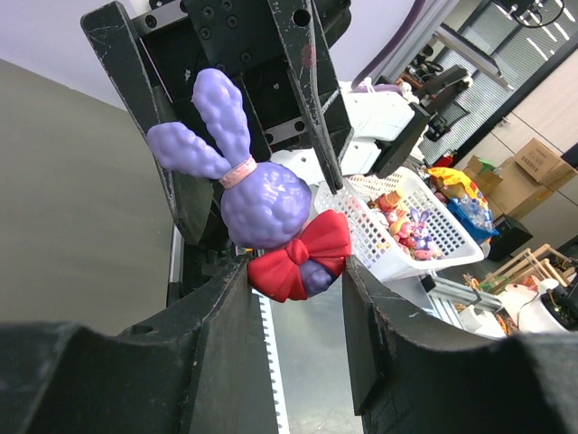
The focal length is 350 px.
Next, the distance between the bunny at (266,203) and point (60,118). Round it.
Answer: Roughly 48cm.
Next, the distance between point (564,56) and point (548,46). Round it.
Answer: Roughly 21cm.
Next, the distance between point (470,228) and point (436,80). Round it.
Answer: Roughly 185cm.
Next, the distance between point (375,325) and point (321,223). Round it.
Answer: Roughly 6cm.
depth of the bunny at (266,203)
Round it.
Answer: About 12cm.
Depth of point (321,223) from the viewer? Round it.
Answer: The depth is 13cm.
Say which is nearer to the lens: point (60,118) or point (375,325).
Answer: That's point (375,325).
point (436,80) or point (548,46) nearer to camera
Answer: Should be point (436,80).
